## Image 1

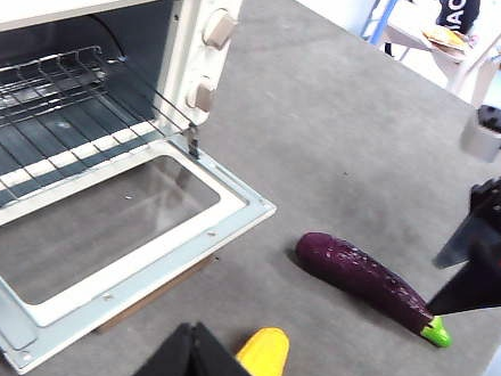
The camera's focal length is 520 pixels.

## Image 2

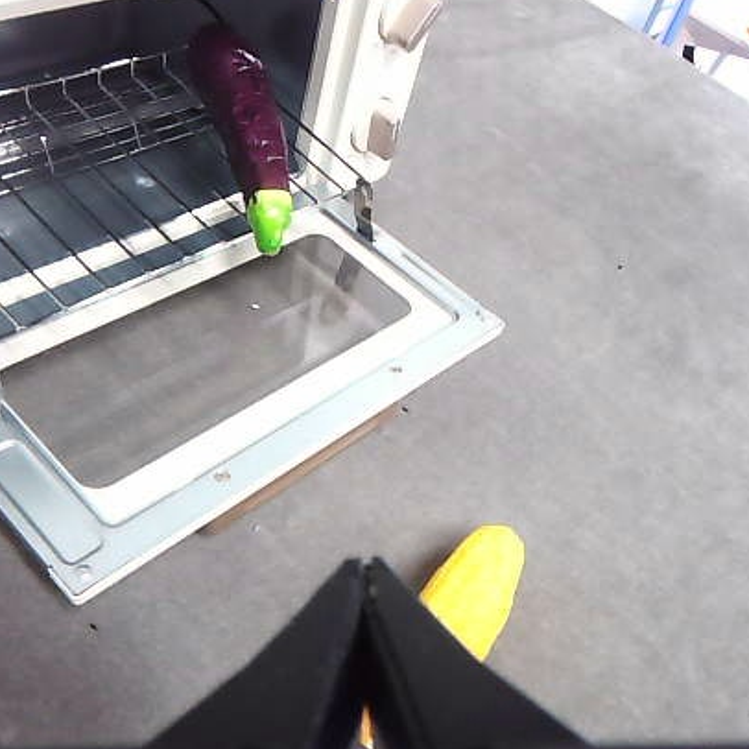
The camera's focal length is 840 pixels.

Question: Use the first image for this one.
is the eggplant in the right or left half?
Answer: right

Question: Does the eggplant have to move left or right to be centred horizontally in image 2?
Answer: right

